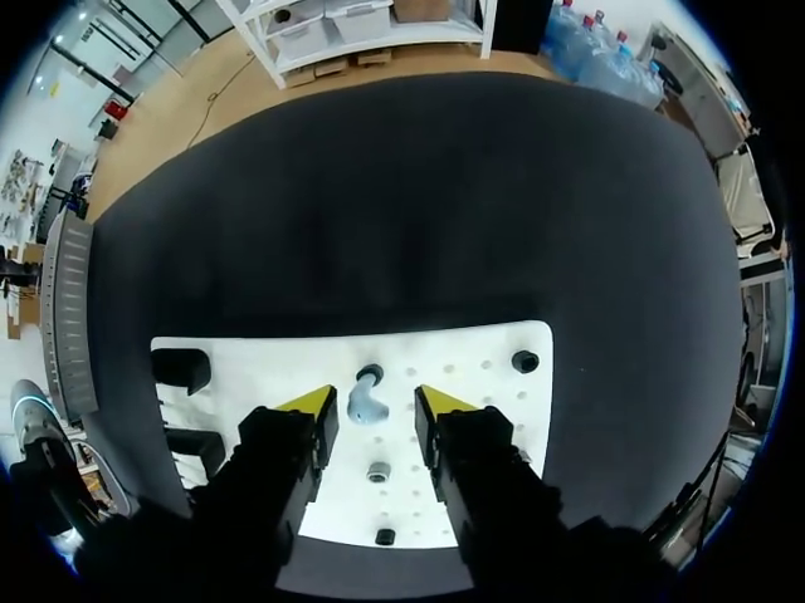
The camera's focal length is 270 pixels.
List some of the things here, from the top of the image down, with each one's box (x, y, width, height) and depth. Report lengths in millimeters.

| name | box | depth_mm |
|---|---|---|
| cardboard box | [286, 67, 30, 21] | 1037 |
| white pegboard | [152, 322, 401, 226] | 121 |

